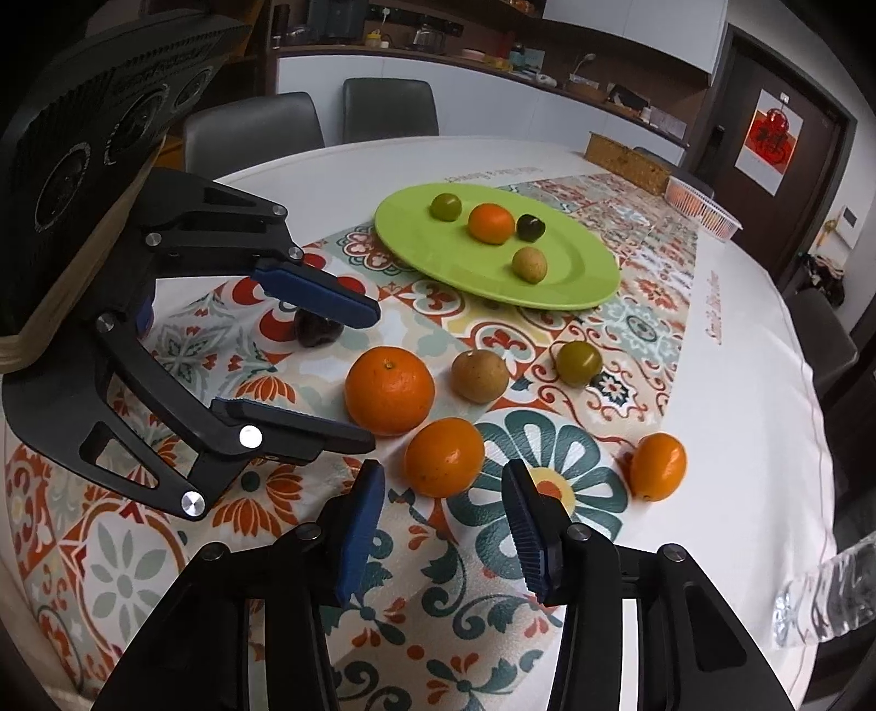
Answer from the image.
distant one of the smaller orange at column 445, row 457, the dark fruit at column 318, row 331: dark fruit
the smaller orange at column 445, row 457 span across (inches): 1.2
